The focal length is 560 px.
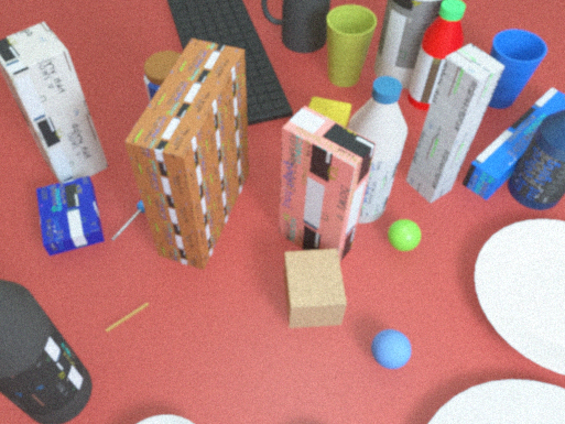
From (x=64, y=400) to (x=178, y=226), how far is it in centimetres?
21.9

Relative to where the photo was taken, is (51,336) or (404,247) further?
(404,247)

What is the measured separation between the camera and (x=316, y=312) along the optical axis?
2.081 ft

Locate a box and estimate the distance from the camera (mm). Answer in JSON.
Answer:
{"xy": [314, 289], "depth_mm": 633}

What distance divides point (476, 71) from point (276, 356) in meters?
0.378

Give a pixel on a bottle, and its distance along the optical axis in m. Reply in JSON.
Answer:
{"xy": [557, 153], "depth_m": 0.692}

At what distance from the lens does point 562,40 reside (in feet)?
3.221

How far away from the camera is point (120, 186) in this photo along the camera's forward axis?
0.781 metres

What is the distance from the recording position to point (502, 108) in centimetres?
88.3

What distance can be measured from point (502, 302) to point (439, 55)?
0.343 metres

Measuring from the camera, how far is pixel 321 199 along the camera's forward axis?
62.5 cm

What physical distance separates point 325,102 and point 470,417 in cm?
46.1

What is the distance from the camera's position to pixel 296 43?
940 millimetres

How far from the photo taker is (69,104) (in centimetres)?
68.5

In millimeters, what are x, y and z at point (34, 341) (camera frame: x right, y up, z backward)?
(-210, -110, -465)

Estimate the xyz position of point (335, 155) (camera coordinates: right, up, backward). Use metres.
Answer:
(0.051, 0.055, -0.559)

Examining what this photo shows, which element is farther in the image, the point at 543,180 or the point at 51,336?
the point at 543,180

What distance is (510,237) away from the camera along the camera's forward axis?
72.4 cm
